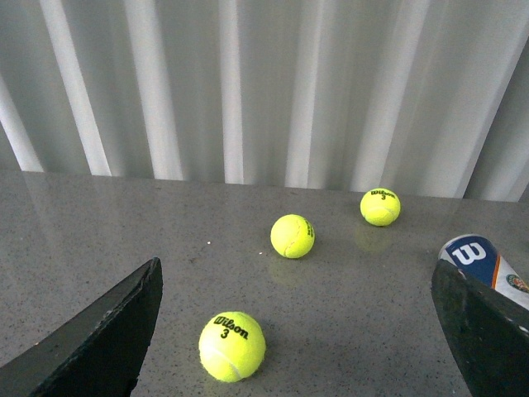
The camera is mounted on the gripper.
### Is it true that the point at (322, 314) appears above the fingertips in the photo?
No.

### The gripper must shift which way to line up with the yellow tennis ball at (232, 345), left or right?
Left.

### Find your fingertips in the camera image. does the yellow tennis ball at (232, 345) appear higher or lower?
Lower.

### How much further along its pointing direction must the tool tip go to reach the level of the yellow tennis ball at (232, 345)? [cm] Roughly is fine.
13 centimetres.

